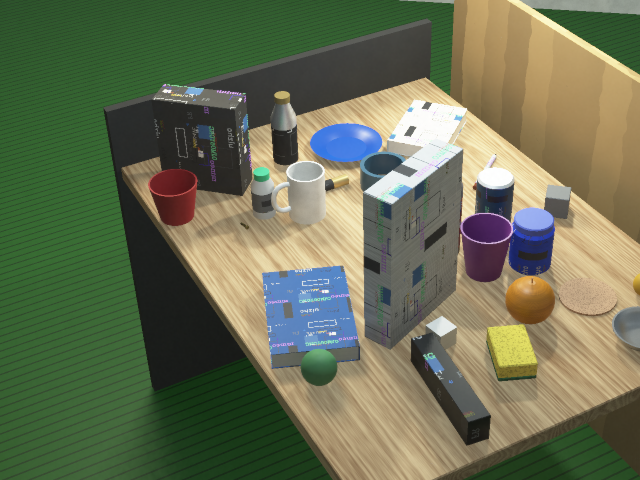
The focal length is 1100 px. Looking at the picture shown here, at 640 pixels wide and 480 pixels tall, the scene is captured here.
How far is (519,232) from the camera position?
187.4 cm

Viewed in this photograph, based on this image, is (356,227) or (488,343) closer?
(488,343)

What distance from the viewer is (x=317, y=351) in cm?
169.6

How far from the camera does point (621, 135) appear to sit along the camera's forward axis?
2057 mm

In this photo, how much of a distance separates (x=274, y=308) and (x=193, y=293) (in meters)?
0.71

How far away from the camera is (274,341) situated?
175.6cm

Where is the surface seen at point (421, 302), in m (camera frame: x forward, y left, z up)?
(1.801, -0.166, -0.102)

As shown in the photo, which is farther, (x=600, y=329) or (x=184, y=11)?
(x=184, y=11)

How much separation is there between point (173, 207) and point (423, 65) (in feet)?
2.44

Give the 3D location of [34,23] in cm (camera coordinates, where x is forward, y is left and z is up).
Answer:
(421.7, 109.5, 83.1)

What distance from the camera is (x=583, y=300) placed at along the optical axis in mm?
1852

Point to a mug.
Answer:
(303, 193)

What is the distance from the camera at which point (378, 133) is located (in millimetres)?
2272

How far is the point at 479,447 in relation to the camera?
1605 millimetres

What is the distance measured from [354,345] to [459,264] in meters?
0.31

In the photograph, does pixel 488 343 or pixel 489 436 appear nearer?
pixel 489 436

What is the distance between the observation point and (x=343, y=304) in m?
1.82

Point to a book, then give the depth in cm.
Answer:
(309,315), 180.3 cm

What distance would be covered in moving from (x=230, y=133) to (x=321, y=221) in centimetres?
23.7
